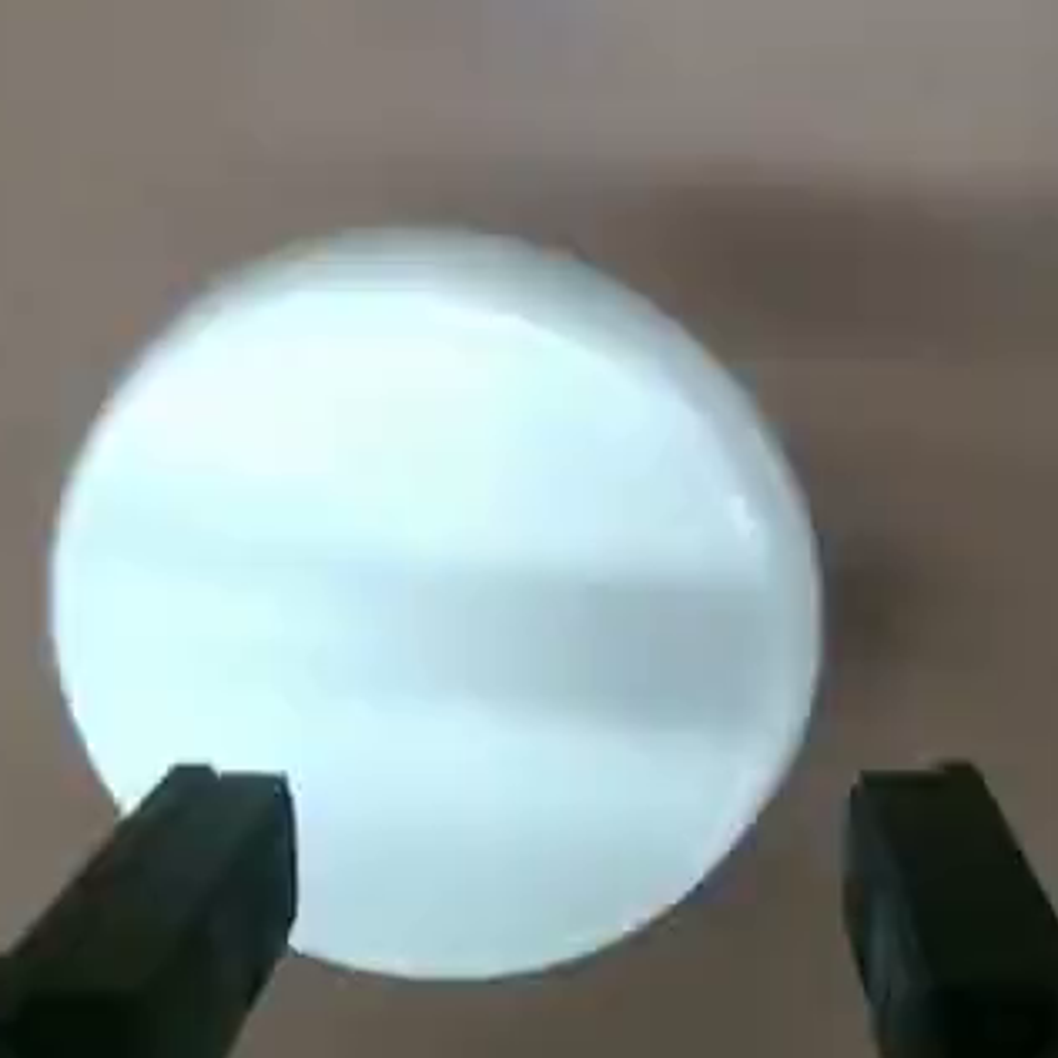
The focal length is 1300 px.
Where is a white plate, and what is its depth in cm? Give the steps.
Pixel: (430, 537)
Endpoints: (144, 360), (738, 839)
Size in pixels = √((738 − 144)² + (839 − 360)²) = 763 px
Actual size ≈ 16.5 cm
Distance = focal length × actual size / size in pixels = 1300 × 16.5 / 763 = 28.1 cm
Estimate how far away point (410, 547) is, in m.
0.272
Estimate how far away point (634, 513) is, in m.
0.266
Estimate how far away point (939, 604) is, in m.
0.300
